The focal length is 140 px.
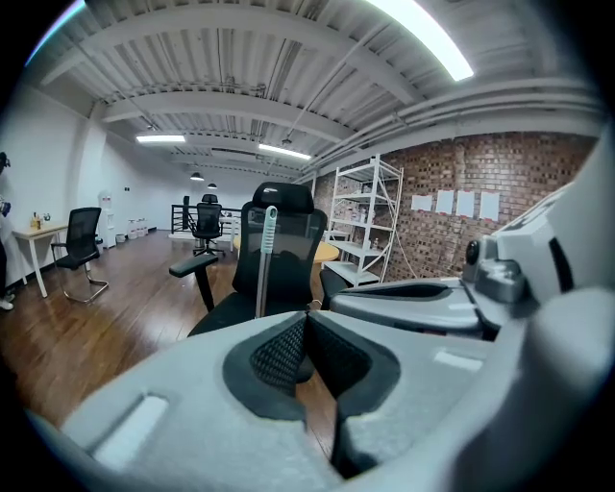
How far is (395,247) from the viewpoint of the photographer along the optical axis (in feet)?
6.599

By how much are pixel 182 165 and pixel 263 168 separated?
3074 mm

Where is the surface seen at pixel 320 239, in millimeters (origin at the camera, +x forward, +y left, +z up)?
(808, -82, 22)

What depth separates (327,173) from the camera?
398.4cm

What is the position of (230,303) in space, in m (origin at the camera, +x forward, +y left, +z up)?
(0.680, 0.399, -0.315)

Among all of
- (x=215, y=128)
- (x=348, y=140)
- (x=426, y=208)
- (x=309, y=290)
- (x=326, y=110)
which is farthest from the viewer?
(x=215, y=128)

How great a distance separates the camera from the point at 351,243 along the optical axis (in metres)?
2.564

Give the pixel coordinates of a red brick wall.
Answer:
[452,162]

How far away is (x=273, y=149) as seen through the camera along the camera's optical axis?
106.50 inches

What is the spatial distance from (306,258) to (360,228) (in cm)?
228.9

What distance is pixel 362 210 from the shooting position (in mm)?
2012

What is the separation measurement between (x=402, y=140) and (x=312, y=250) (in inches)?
98.90

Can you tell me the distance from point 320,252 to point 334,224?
2.466 m

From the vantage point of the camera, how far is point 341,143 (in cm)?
251.9

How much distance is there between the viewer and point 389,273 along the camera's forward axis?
207.9cm

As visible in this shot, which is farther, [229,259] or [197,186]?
[197,186]

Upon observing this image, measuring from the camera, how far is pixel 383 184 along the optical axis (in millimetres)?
2166

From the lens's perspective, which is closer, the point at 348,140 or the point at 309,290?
the point at 309,290
